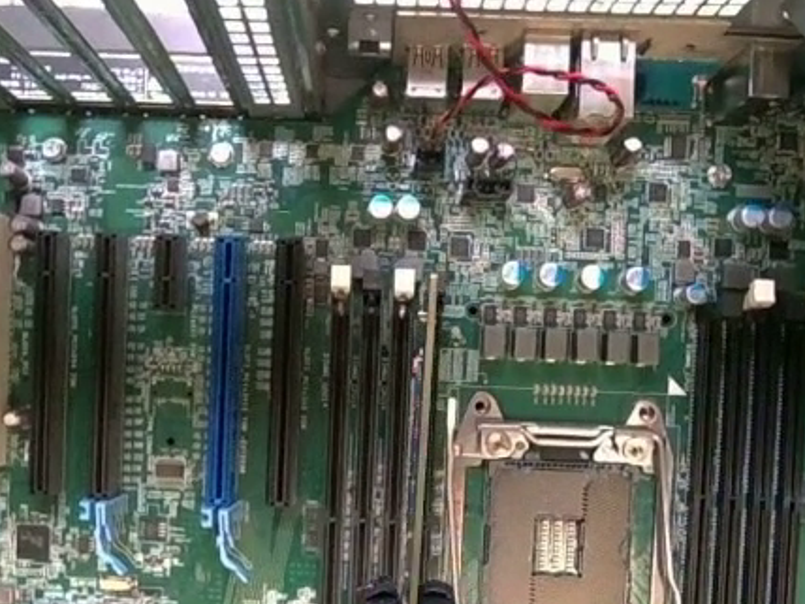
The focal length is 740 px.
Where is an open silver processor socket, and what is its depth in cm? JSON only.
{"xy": [559, 546], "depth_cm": 25.4}
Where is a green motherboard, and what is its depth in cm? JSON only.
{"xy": [172, 397], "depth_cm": 25.8}
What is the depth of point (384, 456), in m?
0.253
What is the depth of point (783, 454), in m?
0.249
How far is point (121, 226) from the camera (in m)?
0.257
